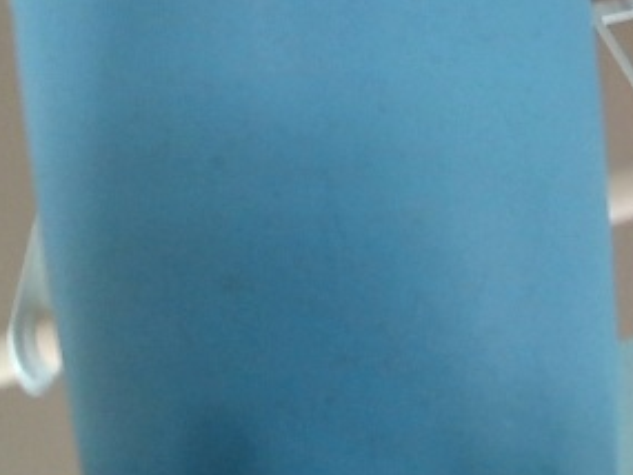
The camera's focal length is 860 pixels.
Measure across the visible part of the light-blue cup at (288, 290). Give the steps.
True size ~ 6.4 cm
Endpoints: (55, 310), (611, 263)
Size in pixels = sqrt((611 - 55)**2 + (310 - 263)**2) = 558 px
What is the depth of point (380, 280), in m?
0.085
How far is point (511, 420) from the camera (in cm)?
9.1
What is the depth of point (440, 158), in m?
0.087
